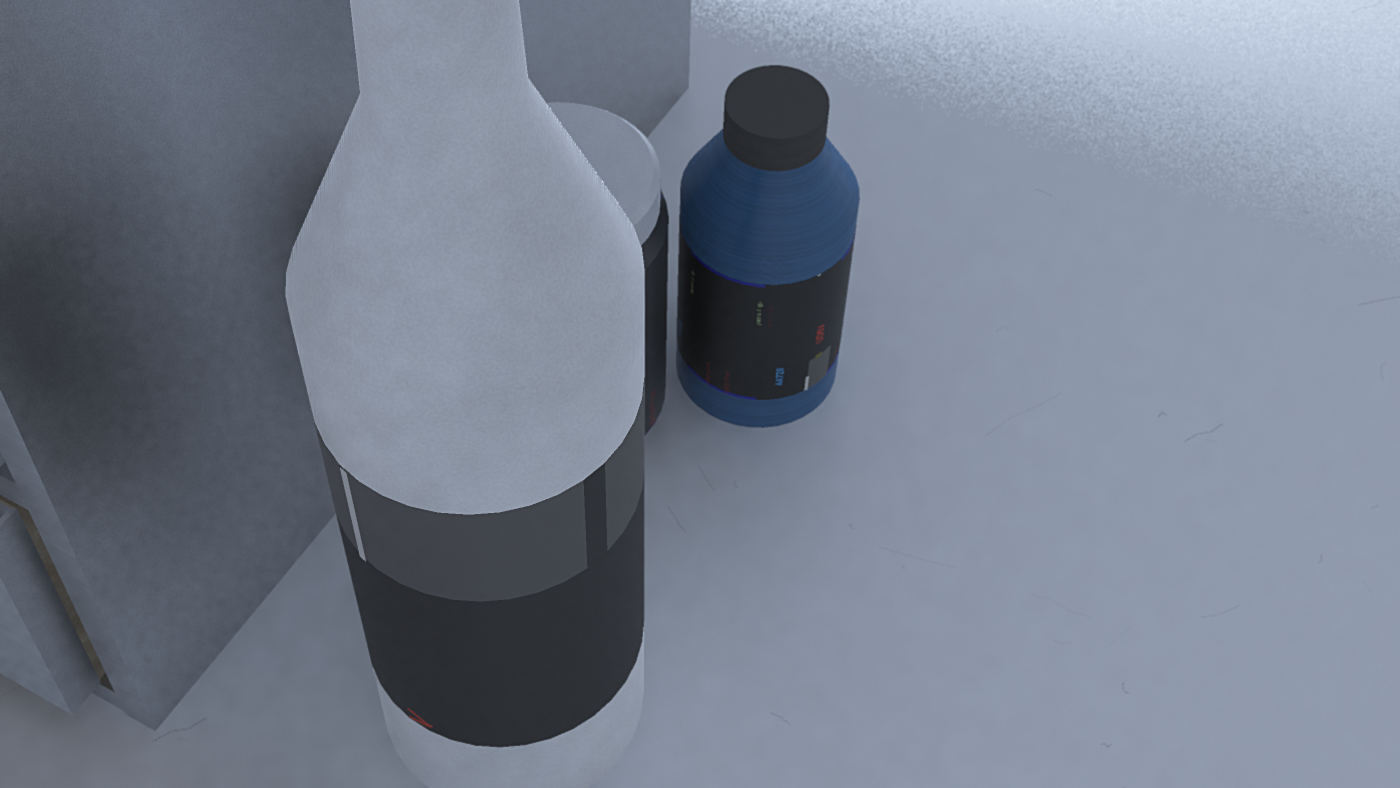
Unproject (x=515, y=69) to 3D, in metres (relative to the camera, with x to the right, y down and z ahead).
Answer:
(-0.034, -0.060, 0.337)

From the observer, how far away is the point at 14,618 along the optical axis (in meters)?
0.476

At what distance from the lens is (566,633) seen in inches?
17.57

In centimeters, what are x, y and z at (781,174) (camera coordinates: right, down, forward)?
(2.3, -6.3, 52.3)

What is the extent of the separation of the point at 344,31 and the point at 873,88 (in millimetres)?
282

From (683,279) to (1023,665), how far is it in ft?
0.511

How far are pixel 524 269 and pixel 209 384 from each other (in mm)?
153

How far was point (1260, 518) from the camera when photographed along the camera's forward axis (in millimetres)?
582

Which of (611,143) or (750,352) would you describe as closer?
(611,143)

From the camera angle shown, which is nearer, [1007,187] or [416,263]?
[416,263]

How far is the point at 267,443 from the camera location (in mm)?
516

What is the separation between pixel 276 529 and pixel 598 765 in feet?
0.393

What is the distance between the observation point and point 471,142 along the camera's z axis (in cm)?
33.9

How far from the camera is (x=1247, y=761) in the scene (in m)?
0.530

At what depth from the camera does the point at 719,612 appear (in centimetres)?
55.6

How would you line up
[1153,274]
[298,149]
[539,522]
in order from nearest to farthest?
[539,522], [298,149], [1153,274]

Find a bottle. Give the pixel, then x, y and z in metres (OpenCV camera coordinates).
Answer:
[765, 254], at (0.019, -0.041, 0.532)

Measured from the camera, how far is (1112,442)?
23.56 inches
